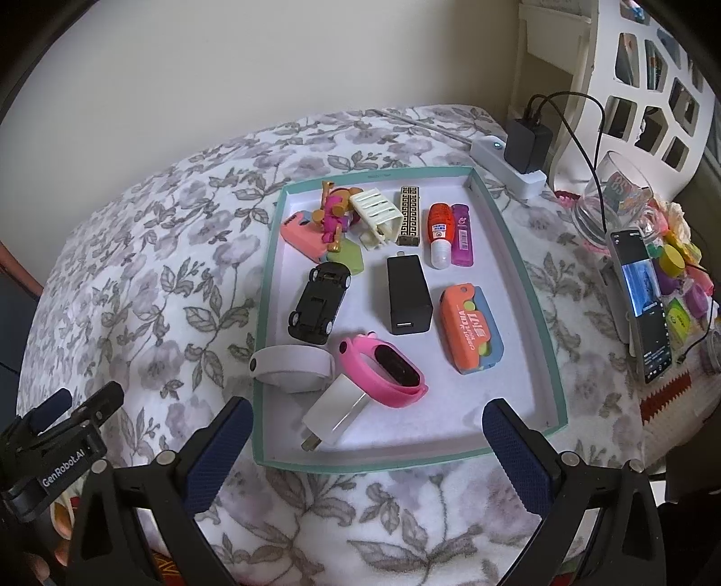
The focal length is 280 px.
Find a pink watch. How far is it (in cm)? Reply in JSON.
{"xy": [409, 387], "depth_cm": 17.7}
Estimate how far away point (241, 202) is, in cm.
33.7
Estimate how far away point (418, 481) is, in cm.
17.5
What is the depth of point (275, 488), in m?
0.180
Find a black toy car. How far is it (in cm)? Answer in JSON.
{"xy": [311, 320], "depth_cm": 21.0}
